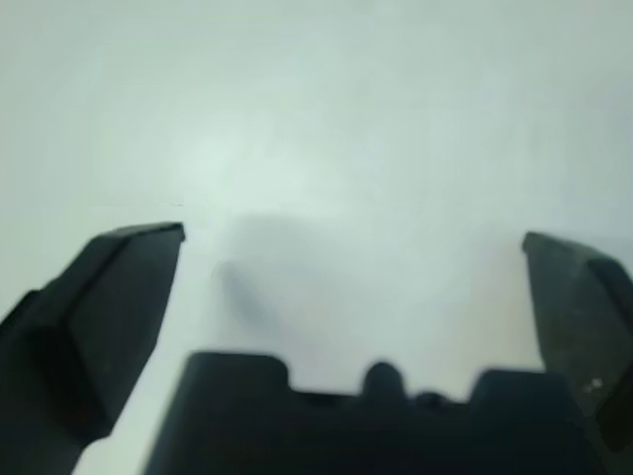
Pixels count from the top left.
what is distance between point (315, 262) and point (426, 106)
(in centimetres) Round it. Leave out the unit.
6
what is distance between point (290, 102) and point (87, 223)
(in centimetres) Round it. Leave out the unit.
8
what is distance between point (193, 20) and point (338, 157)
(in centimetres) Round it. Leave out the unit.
8
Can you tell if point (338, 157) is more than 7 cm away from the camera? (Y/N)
Y
